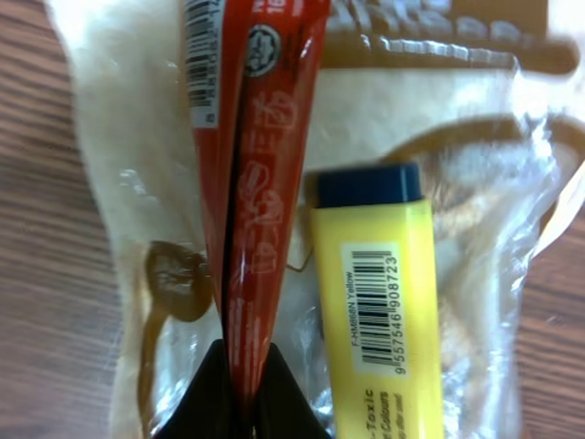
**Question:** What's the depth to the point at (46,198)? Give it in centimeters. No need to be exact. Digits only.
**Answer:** 11

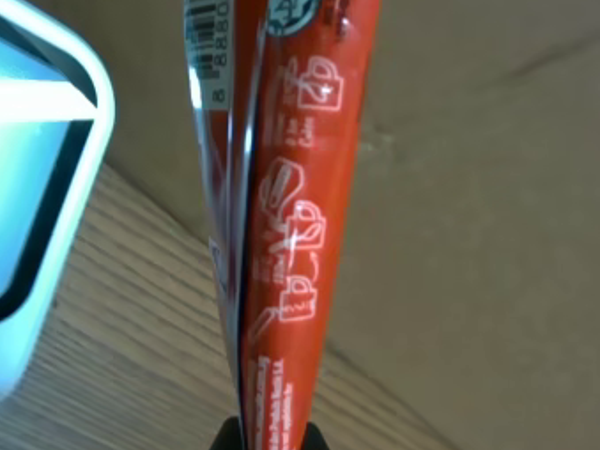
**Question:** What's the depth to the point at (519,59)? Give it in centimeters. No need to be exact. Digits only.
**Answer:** 19

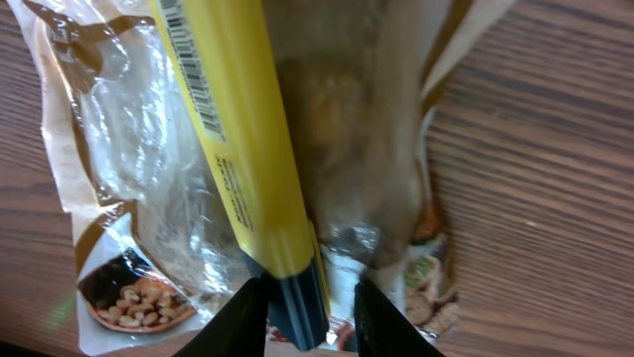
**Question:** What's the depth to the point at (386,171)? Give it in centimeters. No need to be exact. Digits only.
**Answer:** 10

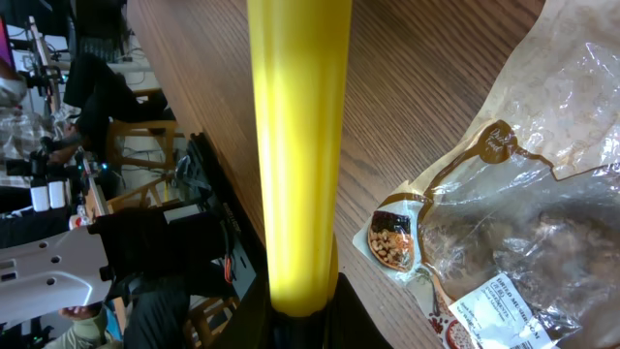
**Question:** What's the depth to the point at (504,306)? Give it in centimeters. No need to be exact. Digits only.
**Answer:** 16

